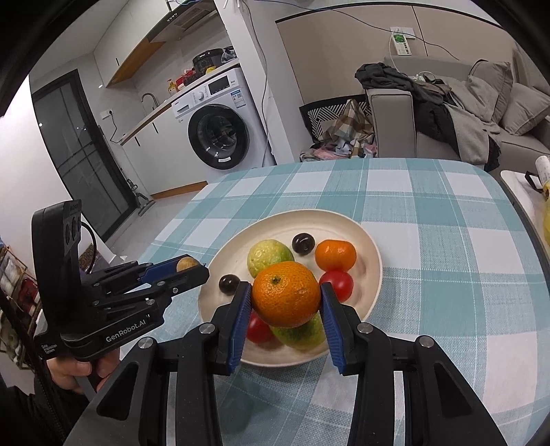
**Question:** What's the camera's distance to the cream plate at (364, 241), in cm?
**Answer:** 21.7

**Question:** What's the camera's distance to the spot at pixel (282, 92), in cm?
**Answer:** 113.7

**Question:** What's the camera's distance to the orange at (285, 293), in cm?
**Answer:** 10.8

